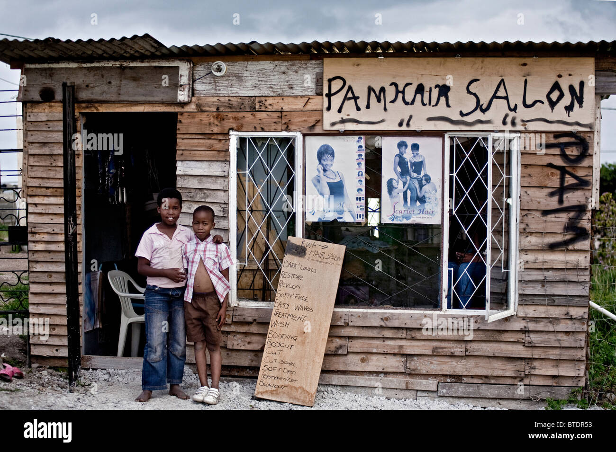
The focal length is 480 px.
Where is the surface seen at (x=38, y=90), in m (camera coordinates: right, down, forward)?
(-3.00, -1.51, 5.37)

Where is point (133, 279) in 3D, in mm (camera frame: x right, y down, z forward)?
(-2595, 791, 7188)

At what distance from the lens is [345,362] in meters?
5.08

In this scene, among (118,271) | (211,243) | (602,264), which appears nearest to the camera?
(211,243)

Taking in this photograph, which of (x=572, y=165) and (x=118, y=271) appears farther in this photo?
(x=118, y=271)

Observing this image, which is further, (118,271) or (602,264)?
(602,264)

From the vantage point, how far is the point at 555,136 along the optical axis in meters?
4.95

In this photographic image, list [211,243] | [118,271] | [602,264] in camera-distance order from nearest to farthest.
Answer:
[211,243] → [118,271] → [602,264]

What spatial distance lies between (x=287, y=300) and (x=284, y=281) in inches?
7.6

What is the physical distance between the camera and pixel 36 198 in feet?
17.7

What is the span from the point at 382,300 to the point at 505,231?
4.91 ft

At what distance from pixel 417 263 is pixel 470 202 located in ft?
2.85

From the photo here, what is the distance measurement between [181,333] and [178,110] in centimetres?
237

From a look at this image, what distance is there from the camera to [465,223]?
5266 millimetres

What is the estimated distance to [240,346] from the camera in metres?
5.16

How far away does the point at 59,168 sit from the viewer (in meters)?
5.37

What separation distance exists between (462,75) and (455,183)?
3.69ft

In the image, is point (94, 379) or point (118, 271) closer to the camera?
point (94, 379)

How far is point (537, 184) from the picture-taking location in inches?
195

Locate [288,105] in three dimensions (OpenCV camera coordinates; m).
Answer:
(-0.21, -1.28, 5.12)

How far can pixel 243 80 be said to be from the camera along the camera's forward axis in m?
5.17

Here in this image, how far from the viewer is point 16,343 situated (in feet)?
18.6

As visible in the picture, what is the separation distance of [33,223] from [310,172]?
3148 millimetres
